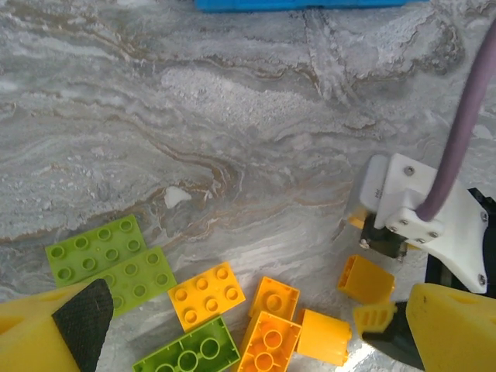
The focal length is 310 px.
In this image, how far are the gripper's fingertips from the long lime brick @ (x=90, y=252)? Answer in centimetres. A rough figure will do. Write numbers in words. Answer: Seventeen centimetres.
